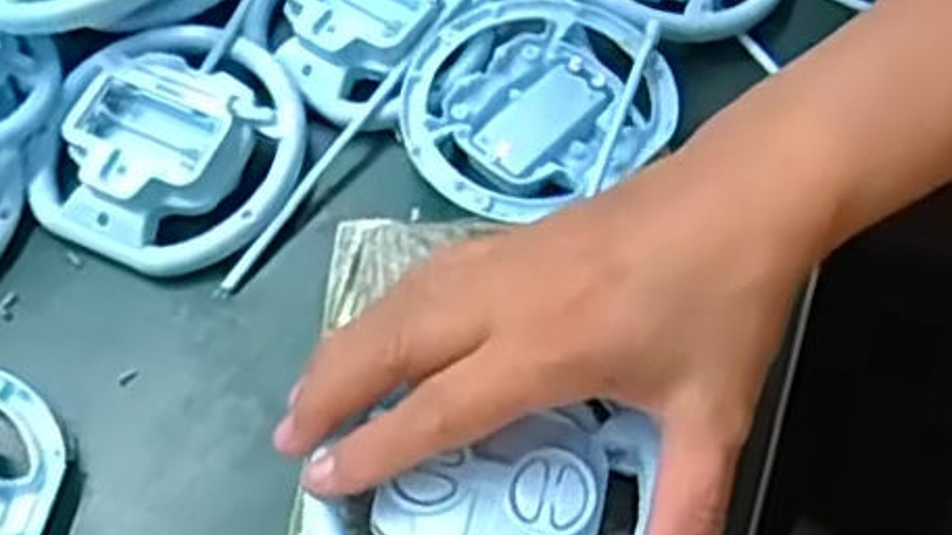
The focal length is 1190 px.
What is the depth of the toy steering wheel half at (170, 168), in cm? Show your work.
Edges: (34, 152), (307, 152)
Actual size ~ 10.5 cm
Size in the image = 307 - 34 = 273 px
Distance from the camera = focal length * actual size / size in the image = 1190 * 10.5 / 273 = 45.8 cm
